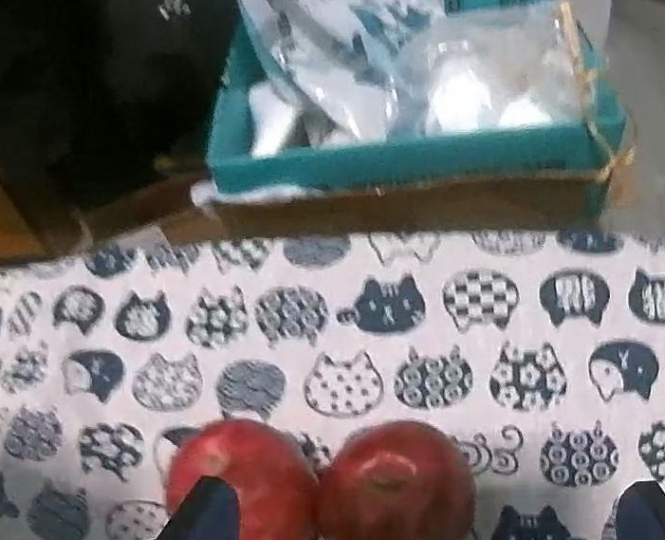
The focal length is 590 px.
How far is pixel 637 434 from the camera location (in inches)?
10.39

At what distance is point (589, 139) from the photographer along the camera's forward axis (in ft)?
1.434

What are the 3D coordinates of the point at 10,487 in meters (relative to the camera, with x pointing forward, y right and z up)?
(0.285, -0.191, -0.116)

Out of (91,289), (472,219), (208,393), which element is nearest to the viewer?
(208,393)

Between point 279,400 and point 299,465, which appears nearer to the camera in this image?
point 299,465

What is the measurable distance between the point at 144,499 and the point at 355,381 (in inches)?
5.21

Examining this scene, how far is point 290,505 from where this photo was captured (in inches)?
9.02

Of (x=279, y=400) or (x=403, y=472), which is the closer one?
(x=403, y=472)

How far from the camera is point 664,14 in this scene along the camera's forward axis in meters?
1.269

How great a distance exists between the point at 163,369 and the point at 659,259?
29.7 cm

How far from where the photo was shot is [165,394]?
323mm

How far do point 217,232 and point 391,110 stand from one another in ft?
1.021

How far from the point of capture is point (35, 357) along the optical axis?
0.338 metres

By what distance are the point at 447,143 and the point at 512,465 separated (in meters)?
0.268

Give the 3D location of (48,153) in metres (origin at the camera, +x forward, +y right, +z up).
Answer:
(0.601, -0.323, 0.137)

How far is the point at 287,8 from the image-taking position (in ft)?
1.555

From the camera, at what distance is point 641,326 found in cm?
28.8
